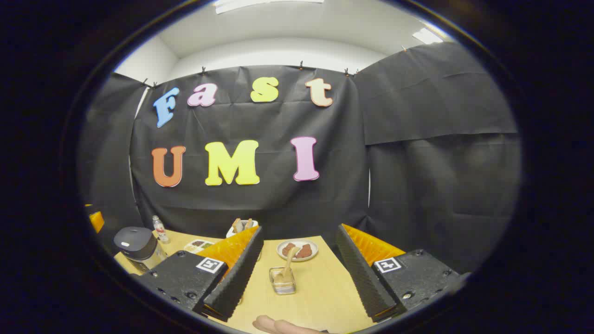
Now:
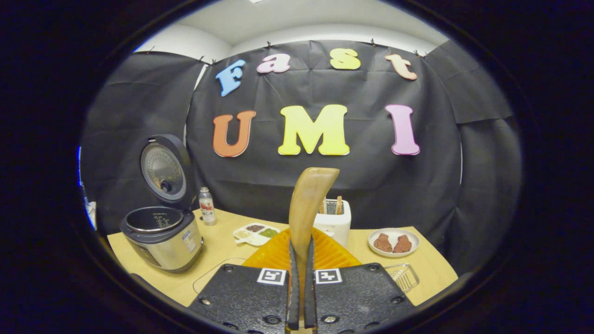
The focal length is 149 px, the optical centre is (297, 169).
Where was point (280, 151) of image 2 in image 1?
[207, 182]
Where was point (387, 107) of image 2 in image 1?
[292, 140]
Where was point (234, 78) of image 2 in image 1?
[168, 108]
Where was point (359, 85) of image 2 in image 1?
[272, 118]
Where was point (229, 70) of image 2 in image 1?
[165, 99]
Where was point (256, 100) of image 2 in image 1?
[186, 135]
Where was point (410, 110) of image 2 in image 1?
[314, 140]
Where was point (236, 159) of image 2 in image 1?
[174, 189]
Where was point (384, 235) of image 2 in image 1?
[292, 244]
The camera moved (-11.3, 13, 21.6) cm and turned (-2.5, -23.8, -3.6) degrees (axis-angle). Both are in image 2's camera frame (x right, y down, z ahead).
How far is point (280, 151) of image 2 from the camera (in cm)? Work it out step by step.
Same point in image 1: (207, 182)
Lens distortion: too large to triangulate
Estimated depth ≈ 76.3 cm
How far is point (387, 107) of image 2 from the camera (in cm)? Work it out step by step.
Same point in image 1: (292, 140)
Lens distortion: too large to triangulate
Estimated depth ≈ 63.0 cm
